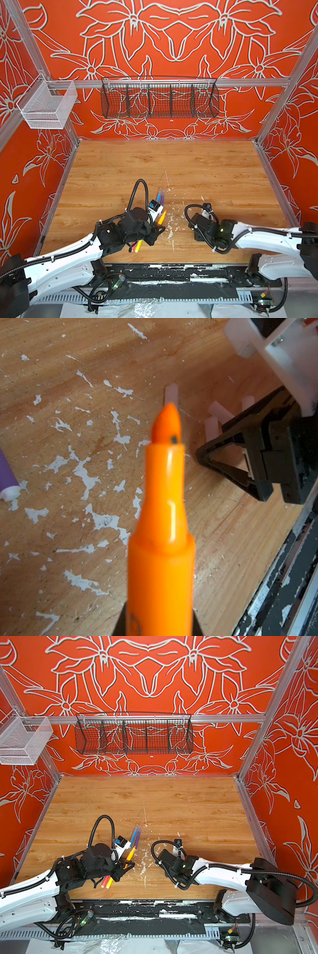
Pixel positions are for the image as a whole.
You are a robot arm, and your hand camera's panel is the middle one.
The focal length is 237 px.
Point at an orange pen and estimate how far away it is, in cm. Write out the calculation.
Position in the image: (161, 512)
Edge pixels: (128, 547), (195, 549)
Size in pixels = sqrt((195 - 128)**2 + (549 - 547)**2) = 67 px
Real size ~ 1.5 cm
Distance = focal length * real size / size in pixels = 237 * 1.5 / 67 = 5.3 cm
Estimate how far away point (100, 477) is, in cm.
21.7
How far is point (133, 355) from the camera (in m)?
0.279
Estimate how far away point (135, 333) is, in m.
0.292
